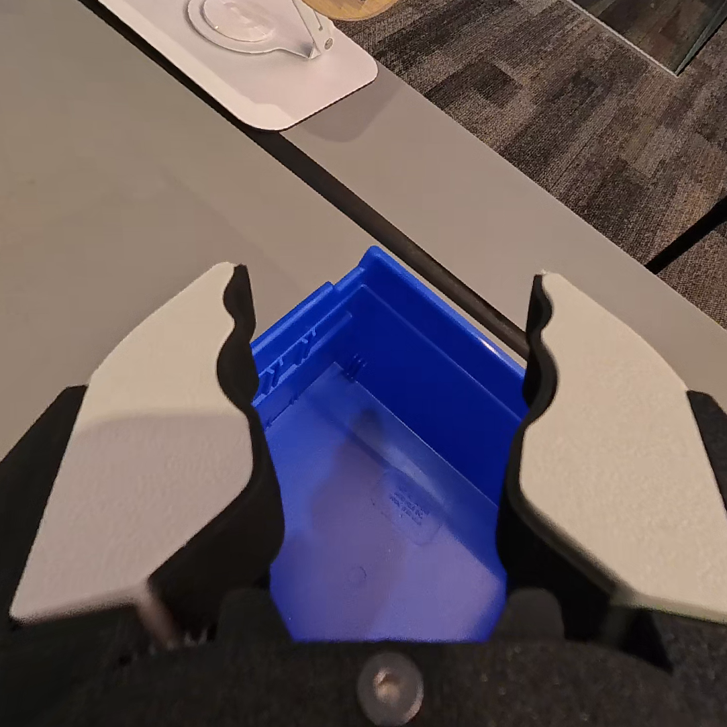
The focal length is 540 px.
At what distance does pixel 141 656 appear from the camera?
66 mm

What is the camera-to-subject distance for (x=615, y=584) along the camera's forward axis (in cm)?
6.3

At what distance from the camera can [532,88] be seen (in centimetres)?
182.6

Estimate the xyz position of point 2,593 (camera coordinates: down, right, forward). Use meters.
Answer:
(0.024, -0.039, 0.064)

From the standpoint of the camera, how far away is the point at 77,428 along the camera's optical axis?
3.26 inches

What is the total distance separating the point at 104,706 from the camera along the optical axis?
0.170ft

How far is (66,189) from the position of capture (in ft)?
1.15

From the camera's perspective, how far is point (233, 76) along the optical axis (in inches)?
16.88

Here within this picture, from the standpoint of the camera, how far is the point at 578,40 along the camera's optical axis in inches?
82.06

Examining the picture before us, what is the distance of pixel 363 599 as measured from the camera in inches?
11.69
